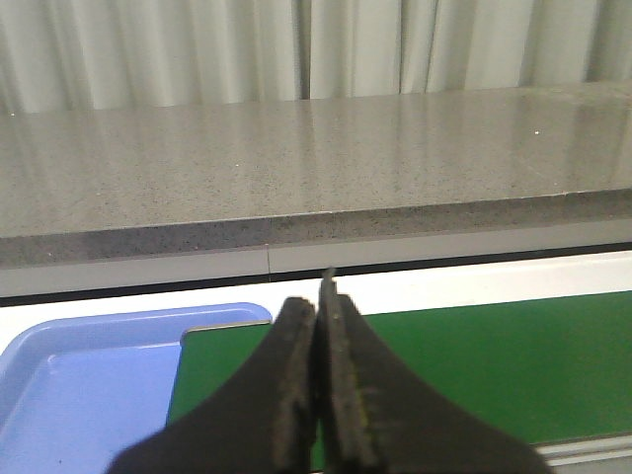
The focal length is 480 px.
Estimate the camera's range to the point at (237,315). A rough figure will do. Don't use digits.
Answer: five hundred nineteen millimetres
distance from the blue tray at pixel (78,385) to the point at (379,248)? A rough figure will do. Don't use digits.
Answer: three hundred sixty-six millimetres
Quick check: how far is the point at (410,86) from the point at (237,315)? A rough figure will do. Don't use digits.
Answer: seven hundred seventy-nine millimetres
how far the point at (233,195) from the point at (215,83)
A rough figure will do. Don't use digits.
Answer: five hundred twenty-five millimetres
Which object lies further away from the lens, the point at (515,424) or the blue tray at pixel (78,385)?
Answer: the blue tray at pixel (78,385)
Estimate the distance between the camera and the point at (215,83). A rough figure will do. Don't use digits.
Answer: one thousand seventy-six millimetres
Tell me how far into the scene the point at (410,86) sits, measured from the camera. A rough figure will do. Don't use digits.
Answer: one thousand one hundred fourteen millimetres
